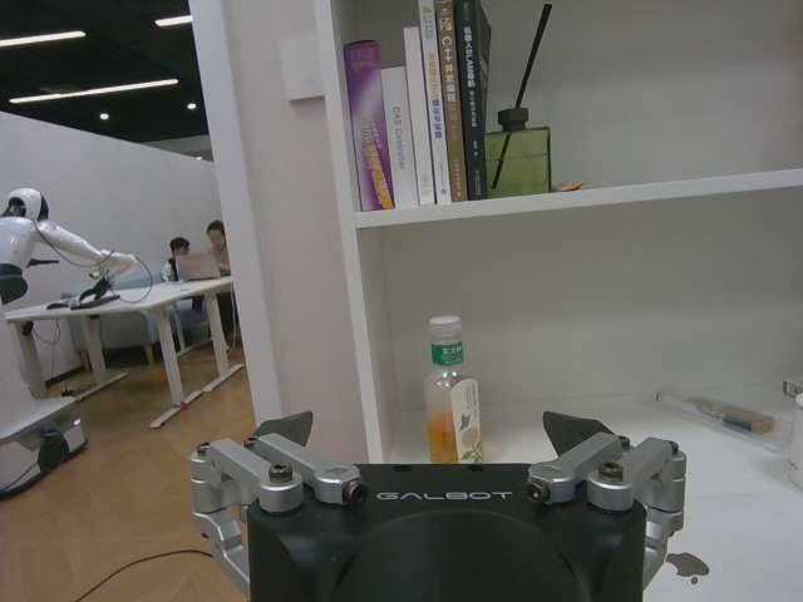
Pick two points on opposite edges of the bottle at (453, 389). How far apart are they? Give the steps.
Actual size: about 6.8 cm
Endpoints: (424, 391), (476, 388)
Size in the image = sqrt((476 - 424)^2 + (391 - 388)^2) = 52 px
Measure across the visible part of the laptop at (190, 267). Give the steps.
Actual size: about 35.5 cm
Endpoints: (177, 269), (216, 264)
Size in the image = sqrt((216 - 177)^2 + (269 - 264)^2) = 39 px
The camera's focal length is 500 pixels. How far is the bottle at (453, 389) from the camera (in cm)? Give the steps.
Distance from the camera = focal length * actual size / size in the image = 500 * 6.8 / 52 = 65.4 cm
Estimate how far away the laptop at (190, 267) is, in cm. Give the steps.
Distance from the camera = focal length * actual size / size in the image = 500 * 35.5 / 39 = 455.1 cm
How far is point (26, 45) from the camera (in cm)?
494.8
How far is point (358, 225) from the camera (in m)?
0.58
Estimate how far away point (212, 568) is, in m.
1.66
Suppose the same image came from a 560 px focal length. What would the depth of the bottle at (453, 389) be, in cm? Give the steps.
Distance from the camera = focal length * actual size / size in the image = 560 * 6.8 / 52 = 73.2 cm
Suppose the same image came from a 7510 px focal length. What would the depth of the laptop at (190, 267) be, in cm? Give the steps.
Distance from the camera = focal length * actual size / size in the image = 7510 * 35.5 / 39 = 6836.0 cm
